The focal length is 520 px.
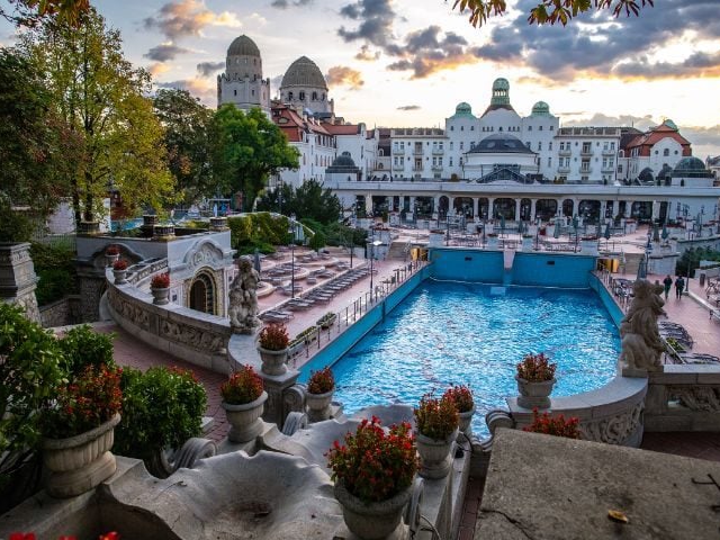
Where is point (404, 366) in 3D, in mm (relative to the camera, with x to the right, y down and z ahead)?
(1838, 3989, 21535)

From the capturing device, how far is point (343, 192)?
78463 mm

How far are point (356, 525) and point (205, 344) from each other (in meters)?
8.07

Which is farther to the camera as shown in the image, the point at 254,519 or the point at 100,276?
the point at 100,276

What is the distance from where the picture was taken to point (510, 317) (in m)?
30.0

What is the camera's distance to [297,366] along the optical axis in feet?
56.8

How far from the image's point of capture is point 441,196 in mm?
75620

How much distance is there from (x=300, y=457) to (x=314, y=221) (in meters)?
44.7

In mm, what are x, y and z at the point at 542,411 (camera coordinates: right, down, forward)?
(2558, 1977, 7318)

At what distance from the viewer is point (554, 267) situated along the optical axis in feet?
132

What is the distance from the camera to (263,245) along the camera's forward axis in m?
40.4

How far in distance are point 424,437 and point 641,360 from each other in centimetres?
458

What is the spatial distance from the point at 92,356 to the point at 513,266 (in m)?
37.7

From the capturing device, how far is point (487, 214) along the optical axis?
72763mm

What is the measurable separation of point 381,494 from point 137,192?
964 inches

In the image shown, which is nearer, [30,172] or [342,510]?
[342,510]

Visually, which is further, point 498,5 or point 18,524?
point 498,5

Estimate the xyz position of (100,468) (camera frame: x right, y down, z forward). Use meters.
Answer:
(-2.23, 1.71, 4.40)

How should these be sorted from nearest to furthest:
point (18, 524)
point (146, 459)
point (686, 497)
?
point (686, 497)
point (18, 524)
point (146, 459)

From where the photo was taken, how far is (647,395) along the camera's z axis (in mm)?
8426

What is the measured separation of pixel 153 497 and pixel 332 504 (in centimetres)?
154

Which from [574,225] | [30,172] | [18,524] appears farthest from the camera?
[574,225]

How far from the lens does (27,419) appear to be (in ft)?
13.1
